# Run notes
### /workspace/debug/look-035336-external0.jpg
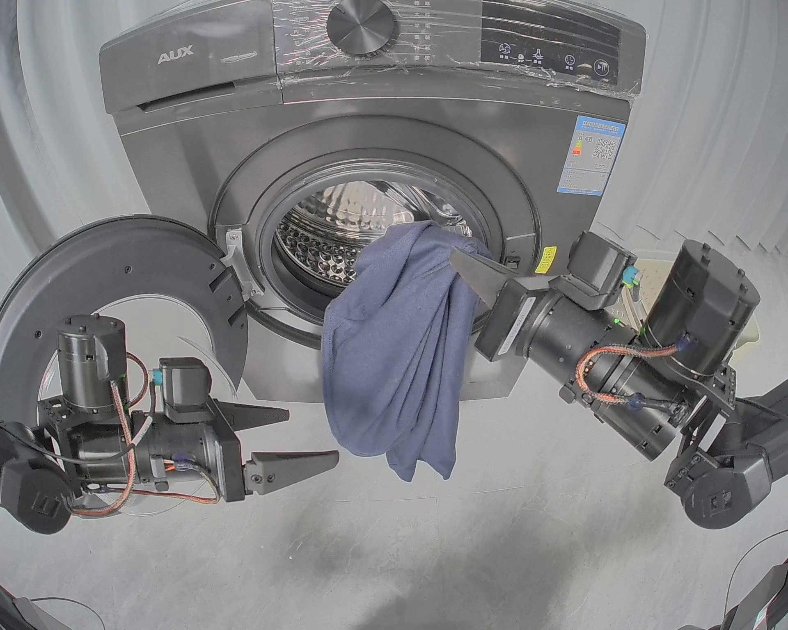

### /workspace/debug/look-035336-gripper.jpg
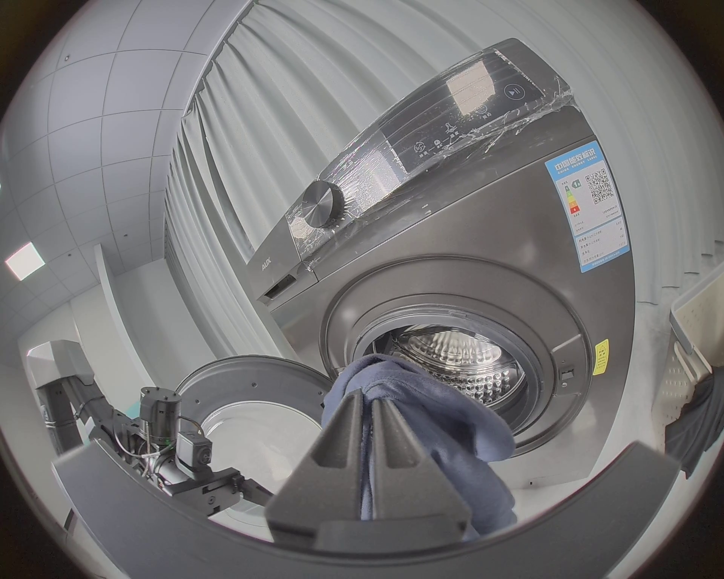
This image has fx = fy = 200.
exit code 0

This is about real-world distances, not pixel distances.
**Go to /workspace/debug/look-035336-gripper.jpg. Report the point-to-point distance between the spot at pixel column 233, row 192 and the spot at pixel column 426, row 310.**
142.5 cm

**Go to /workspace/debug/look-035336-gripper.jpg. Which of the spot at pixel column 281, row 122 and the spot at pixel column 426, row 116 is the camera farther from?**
the spot at pixel column 281, row 122

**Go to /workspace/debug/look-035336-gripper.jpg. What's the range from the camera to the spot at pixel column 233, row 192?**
107.6 cm

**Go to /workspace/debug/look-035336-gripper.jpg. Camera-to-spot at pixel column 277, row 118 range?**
76.1 cm

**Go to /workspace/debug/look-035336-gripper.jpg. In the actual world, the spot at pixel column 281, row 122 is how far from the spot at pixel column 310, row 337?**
106.7 cm

